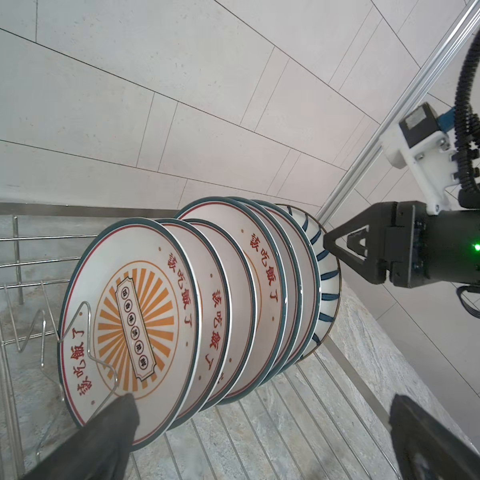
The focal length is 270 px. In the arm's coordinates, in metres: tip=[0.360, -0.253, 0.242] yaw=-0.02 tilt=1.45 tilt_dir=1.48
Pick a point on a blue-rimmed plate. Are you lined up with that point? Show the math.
Blue-rimmed plate: pixel (311, 227)
Spot straight below the gripper: below the picture
Error right in the picture ≈ 0.083 m
Error up in the picture ≈ 0.231 m
Picture right, in the arm's axes = (cos(yaw), sin(yaw)) = (cos(-0.02), sin(-0.02)) = (1.000, -0.020)
Picture up, in the arm's axes = (-sin(yaw), cos(yaw)) = (0.020, 1.000)
Move = error right * picture right + error up * picture up = 0.083 * (1.000, -0.020) + 0.231 * (0.020, 1.000) = (0.088, 0.229) m
New position = tip + move = (0.360, -0.253) + (0.088, 0.229) = (0.448, -0.024) m
Distance to move = sqrt(0.088^2 + 0.229^2) = 0.245 m
Lined up (within 0.02 m)? 0.245 >= 0.02, so no
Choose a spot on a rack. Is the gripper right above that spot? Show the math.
Rack: pixel (292, 414)
Spot straight below the gripper: below the picture
Error right in the picture ≈ 0.175 m
Error up in the picture ≈ 0.141 m
Picture right, in the arm's axes = (cos(yaw), sin(yaw)) = (cos(-0.02), sin(-0.02)) = (1.000, -0.020)
Picture up, in the arm's axes = (-sin(yaw), cos(yaw)) = (0.020, 1.000)
Move = error right * picture right + error up * picture up = 0.175 * (1.000, -0.020) + 0.141 * (0.020, 1.000) = (0.178, 0.137) m
New position = tip + move = (0.360, -0.253) + (0.178, 0.137) = (0.538, -0.116) m
Distance to move = sqrt(0.178^2 + 0.137^2) = 0.225 m
Lined up (within 0.02 m)? 0.225 >= 0.02, so no
